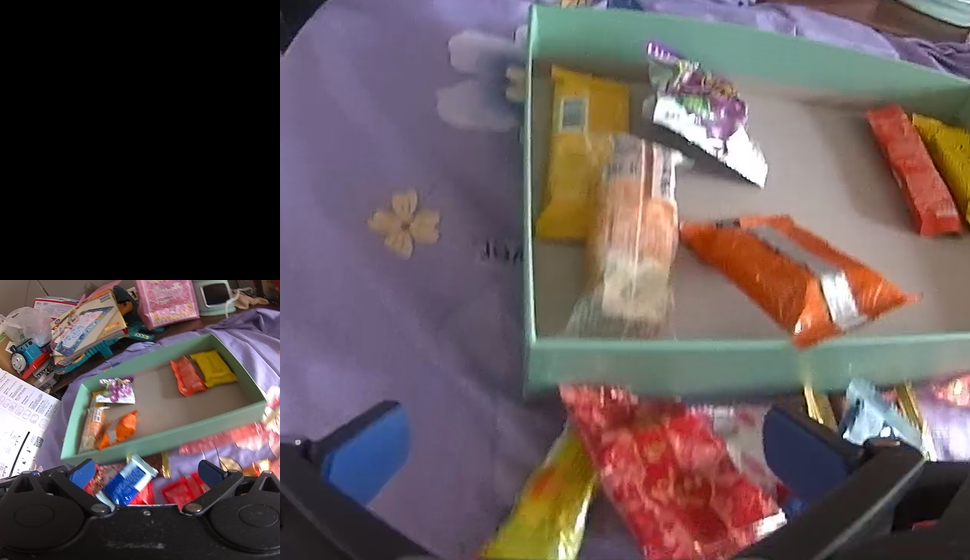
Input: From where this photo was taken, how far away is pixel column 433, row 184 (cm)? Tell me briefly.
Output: Its depth is about 30.2 centimeters.
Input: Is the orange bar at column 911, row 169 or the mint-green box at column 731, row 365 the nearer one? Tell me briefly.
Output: The closer one is the mint-green box.
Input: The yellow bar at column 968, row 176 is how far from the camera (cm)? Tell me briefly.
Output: About 37.6 centimeters.
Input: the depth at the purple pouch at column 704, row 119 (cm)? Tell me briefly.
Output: Around 31.4 centimeters.
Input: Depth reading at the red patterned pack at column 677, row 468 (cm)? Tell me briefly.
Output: It's 19.9 centimeters away.
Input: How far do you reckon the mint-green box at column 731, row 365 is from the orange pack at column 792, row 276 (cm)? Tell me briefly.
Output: My estimate is 5.1 centimeters.
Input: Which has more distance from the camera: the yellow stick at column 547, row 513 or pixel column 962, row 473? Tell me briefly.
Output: The yellow stick at column 547, row 513 lies farther out.
